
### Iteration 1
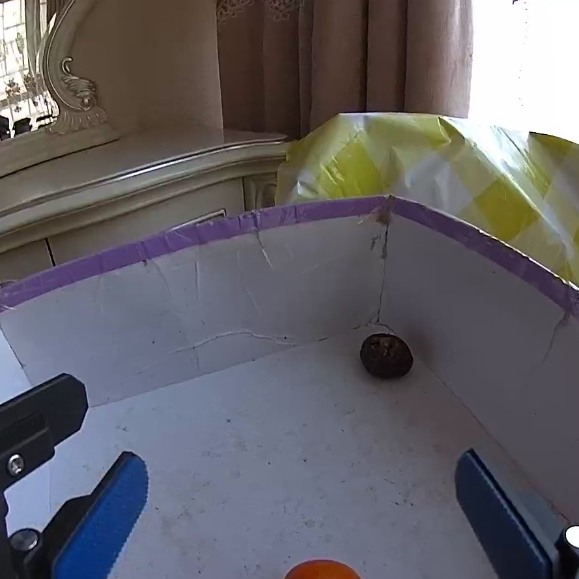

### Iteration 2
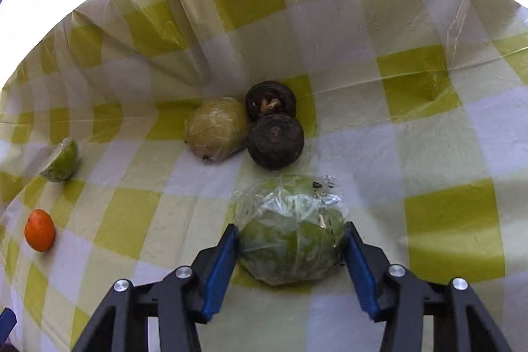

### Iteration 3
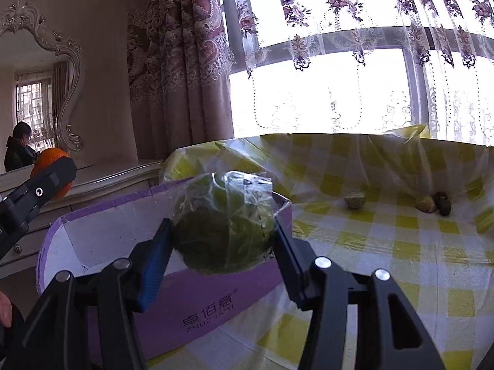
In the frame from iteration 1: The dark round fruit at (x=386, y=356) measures 0.041 meters across.
